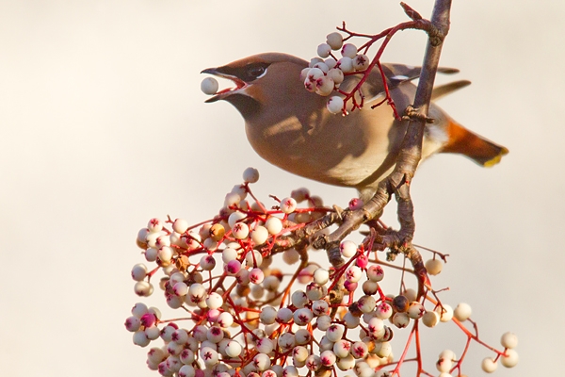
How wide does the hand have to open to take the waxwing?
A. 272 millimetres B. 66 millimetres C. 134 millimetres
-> B. 66 millimetres
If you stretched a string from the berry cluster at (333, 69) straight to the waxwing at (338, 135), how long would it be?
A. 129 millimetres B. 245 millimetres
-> A. 129 millimetres
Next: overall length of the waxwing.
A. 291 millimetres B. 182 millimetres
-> B. 182 millimetres
